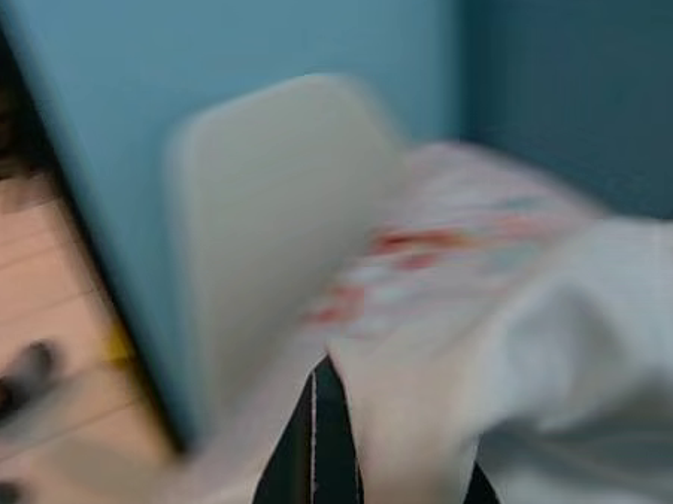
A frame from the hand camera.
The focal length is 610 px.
Is the point at 427,482 more remote from the camera than the point at 172,163? Return a boolean.
=> false
Is the point at 394,212 more remote from the camera than the point at 49,51? Return a boolean.
=> true
Is the point at 308,425 more remote from the camera than the point at 457,225? Return a boolean.
=> false
Quick one: depth of the point at 654,409?
=> 9.3 cm
Judging from the image, how far is the point at 457,225 from the point at 394,212?
=> 9.7 cm
Using depth, how far is the point at 172,163 from the point at 654,409?
=> 54.8 cm
